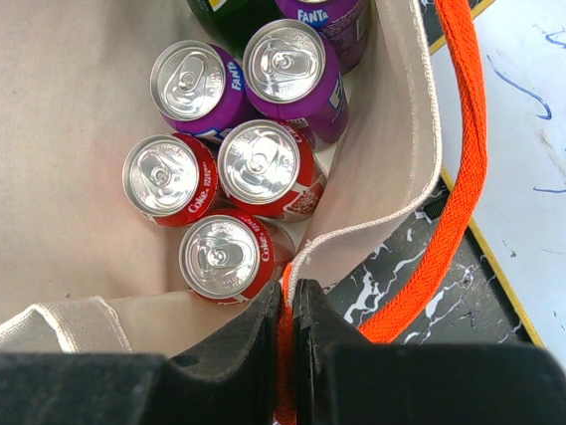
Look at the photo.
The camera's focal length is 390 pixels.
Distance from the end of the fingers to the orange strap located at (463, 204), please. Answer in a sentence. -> The fingertips are 6.9 centimeters from the orange strap located at (463, 204).
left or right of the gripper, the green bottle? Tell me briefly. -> It's left for the green bottle.
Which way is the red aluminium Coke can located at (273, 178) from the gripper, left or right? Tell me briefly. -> Left, no doubt.
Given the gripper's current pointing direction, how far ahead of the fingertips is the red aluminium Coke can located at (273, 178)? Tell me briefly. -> 10.6 centimeters ahead.
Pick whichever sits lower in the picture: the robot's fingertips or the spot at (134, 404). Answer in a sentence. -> The spot at (134, 404) is lower in the picture.
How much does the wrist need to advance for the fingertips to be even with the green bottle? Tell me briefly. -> The green bottle: 21.8 centimeters.
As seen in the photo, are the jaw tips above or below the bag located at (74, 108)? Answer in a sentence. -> The jaw tips appear below the bag located at (74, 108) in the photo.
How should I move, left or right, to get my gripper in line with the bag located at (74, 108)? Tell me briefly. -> Hmm, left.
